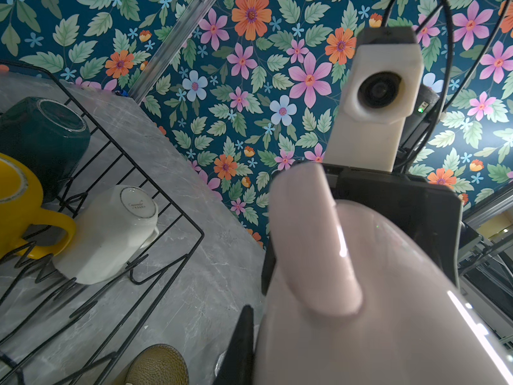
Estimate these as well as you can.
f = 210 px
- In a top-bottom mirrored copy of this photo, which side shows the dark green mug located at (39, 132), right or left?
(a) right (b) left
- (b)
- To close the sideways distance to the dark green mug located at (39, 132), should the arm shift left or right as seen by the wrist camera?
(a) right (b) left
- (b)
